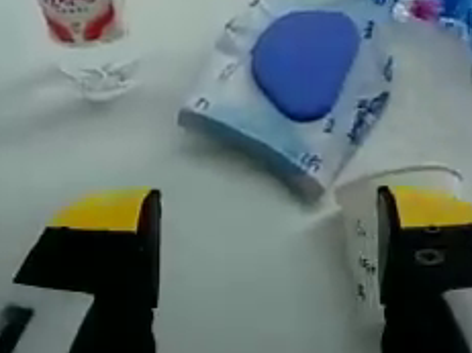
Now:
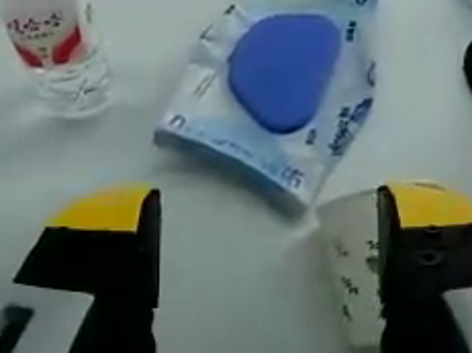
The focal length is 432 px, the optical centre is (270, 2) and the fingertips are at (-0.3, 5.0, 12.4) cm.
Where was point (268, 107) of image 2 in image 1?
[289, 96]
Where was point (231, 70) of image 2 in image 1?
[254, 60]
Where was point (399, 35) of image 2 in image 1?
[416, 35]
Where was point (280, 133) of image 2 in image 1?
[300, 121]
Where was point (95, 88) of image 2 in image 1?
[121, 71]
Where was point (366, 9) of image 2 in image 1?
[385, 9]
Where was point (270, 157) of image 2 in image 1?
[290, 143]
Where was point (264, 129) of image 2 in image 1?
[285, 116]
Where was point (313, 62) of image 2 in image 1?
[333, 56]
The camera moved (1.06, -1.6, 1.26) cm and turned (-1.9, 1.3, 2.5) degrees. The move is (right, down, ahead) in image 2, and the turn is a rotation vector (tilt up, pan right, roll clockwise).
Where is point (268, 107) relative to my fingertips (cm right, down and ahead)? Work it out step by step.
In image 1: (289, 96)
Lens distortion: small
Corrected for the turn = (289, 96) rotated by (1.9, -1.3, -2.5) degrees = (283, 80)
Parallax in y = 80 - 107 = -27 px
Pixels from centre = 80 - 2 = 78 px
Depth = (focal length · move down - pixels from centre · move ahead) / parallax = (432 · (-1.6) - 78 · 1.26) / (-27) = (-691.2 - 98.28) / (-27) = -789.48 / (-27) = 29.2 cm
Right of the camera = (x - centre x) · depth / focal length = (268 - 270) · 29.2 / 432 = -0.1 cm
Down from the camera = (y - centre y) · depth / focal length = (107 - 2) · 29.2 / 432 = 7.1 cm
Offset = (right, down, depth) - fingertips = (-0.1, 7.1, 29.2) - (-0.3, 5.0, 12.4) = (0.2, 2.1, 16.8) cm
Between the fingers? no
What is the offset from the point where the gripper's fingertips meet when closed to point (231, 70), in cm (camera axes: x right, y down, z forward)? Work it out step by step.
In image 1: (254, 60)
Lens distortion: small
Corrected for the turn = (254, 60) rotated by (1.9, -1.3, -2.5) degrees = (246, 46)
Parallax in y = 46 - 70 = -24 px
Pixels from centre = 46 - 2 = 44 px
Depth = (focal length · move down - pixels from centre · move ahead) / parallax = (432 · (-1.6) - 44 · 1.26) / (-24) = (-691.2 - 55.44) / (-24) = -746.64 / (-24) = 31.1 cm
Right of the camera = (x - centre x) · depth / focal length = (231 - 270) · 31.1 / 432 = -2.8 cm
Down from the camera = (y - centre y) · depth / focal length = (70 - 2) · 31.1 / 432 = 4.9 cm
Offset = (right, down, depth) - fingertips = (-2.8, 4.9, 31.1) - (-0.3, 5.0, 12.4) = (-2.5, -0.1, 18.7) cm
Between the fingers? no
